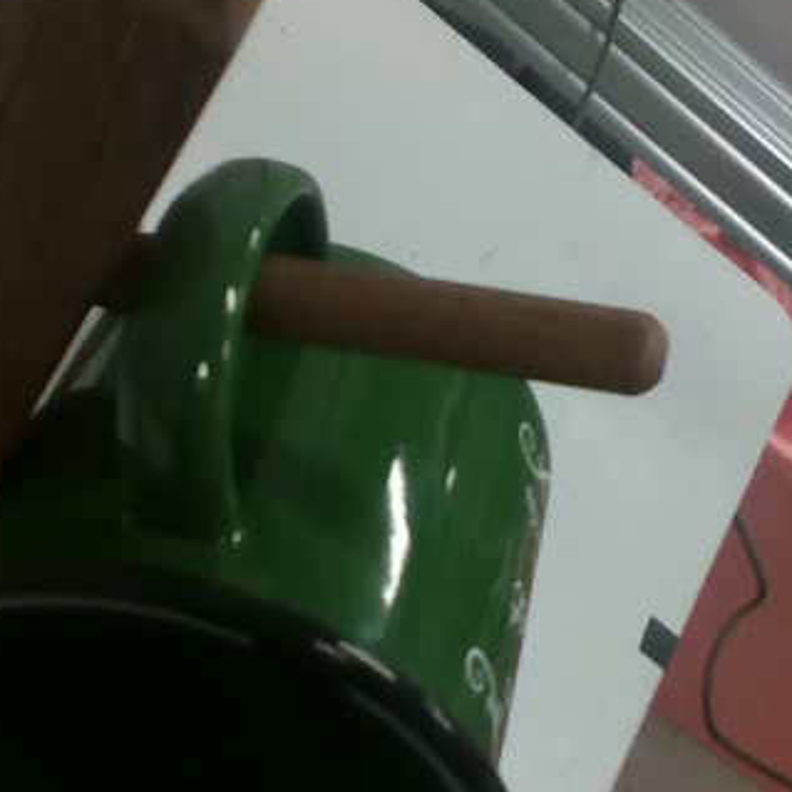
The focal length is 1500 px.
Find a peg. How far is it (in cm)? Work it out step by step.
Position in the image: (453, 328)
Opposite edges: (259, 293), (665, 358)
Span in pixels = sqrt((665 - 259)^2 + (358 - 293)^2) = 411 px
Physical span: about 4.6 cm
Depth = focal length * physical span / span in pixels = 1500 * 4.6 / 411 = 16.8 cm
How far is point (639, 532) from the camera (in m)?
0.58
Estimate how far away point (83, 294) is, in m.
0.17
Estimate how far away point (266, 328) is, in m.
0.17
